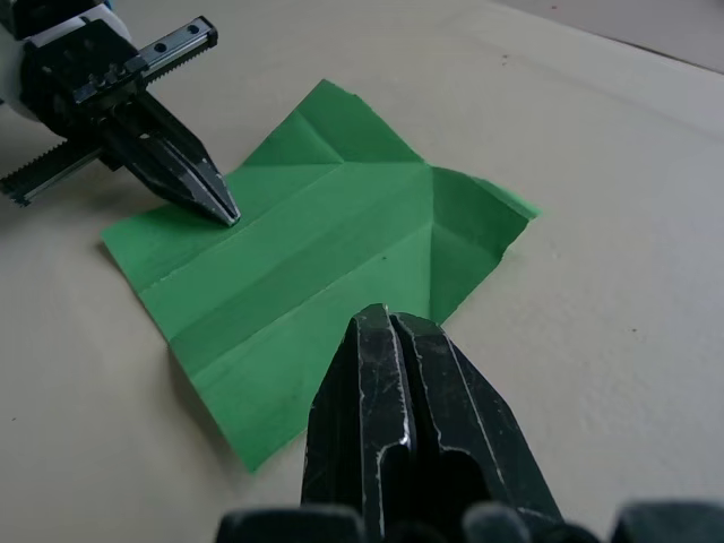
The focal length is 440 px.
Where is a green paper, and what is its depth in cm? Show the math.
Location: (353, 225)
Opposite edges: (175, 353), (422, 159)
Size in pixels = √((422 - 175)² + (353 - 159)²) = 314 px
Actual size ≈ 14.8 cm
Depth = focal length · actual size / size in pixels = 440 · 14.8 / 314 = 20.7 cm
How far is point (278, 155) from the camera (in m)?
0.246
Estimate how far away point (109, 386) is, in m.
0.176
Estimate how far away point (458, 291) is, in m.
0.183
